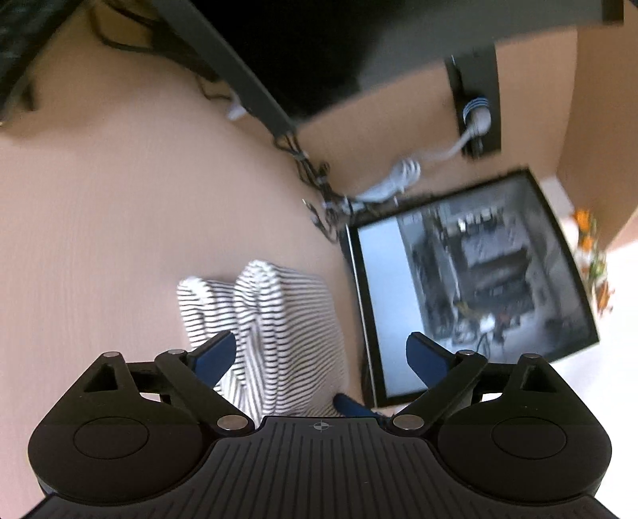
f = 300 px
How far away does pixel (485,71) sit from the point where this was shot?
Maybe 32.5 centimetres.

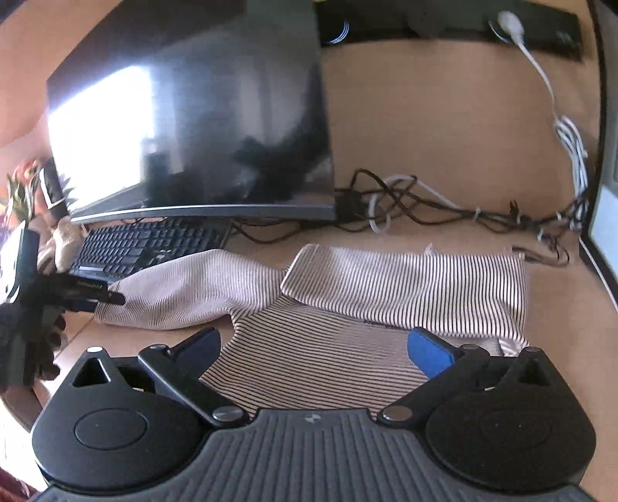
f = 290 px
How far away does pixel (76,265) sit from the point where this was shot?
Maybe 41.1 centimetres.

